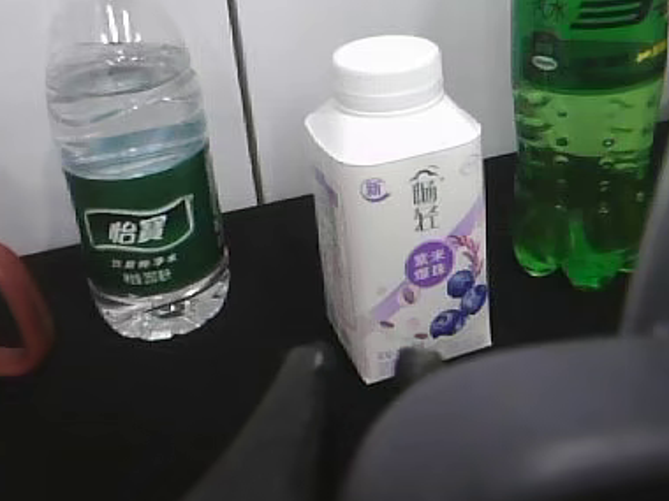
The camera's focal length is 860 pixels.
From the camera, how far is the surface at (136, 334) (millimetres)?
It's roughly 359 mm from the lens.

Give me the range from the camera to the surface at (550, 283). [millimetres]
Somewhere near 366 mm.

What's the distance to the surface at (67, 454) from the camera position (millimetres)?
307 mm from the camera.

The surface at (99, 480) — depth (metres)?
Approximately 0.295 m.

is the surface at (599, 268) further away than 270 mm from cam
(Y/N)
Y

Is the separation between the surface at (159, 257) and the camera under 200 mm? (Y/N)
N

